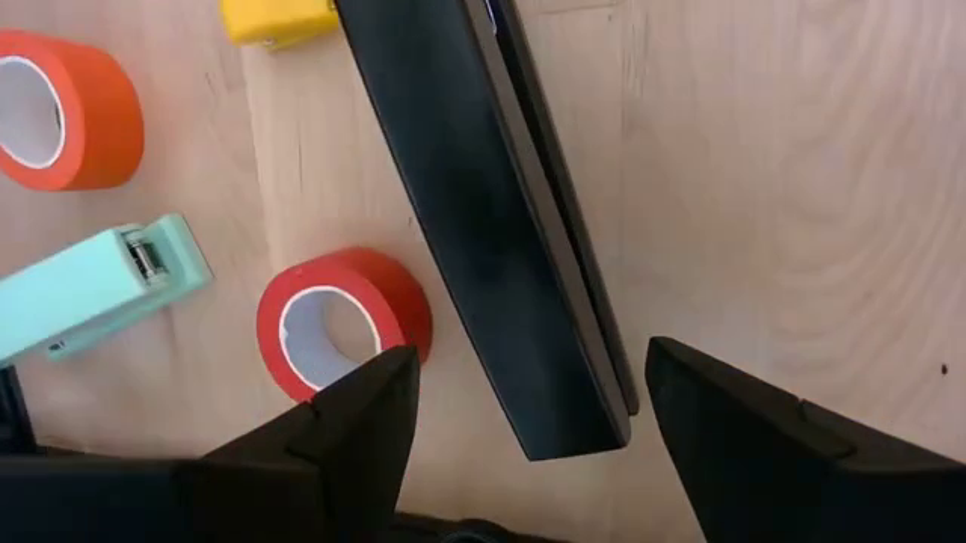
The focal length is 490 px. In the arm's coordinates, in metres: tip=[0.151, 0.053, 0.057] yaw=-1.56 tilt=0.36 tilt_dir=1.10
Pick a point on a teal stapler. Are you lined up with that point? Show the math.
Teal stapler: at (92, 288)
Going straight down, the gripper lands at: (542, 341)
Gap right in the image ≈ -0.177 m
Gap up in the image ≈ -0.002 m
Image right, in the arm's axes = (cos(yaw), sin(yaw)) = (cos(-1.56), sin(-1.56)) = (0.011, -1.000)
Image up, in the arm's axes = (-sin(yaw), cos(yaw)) = (1.000, 0.011)
Move = gap right × image right + gap up × image up = -0.177 × (0.011, -1.000) + (-0.002) × (1.000, 0.011) = (-0.004, 0.177) m
Goal = tip + move = (0.151, 0.053) + (-0.004, 0.177) = (0.147, 0.230) m
Length of the move = √((-0.004)² + 0.177²) = 0.177 m
Lined up (within 0.02 m)? 0.177 ≥ 0.02, so no
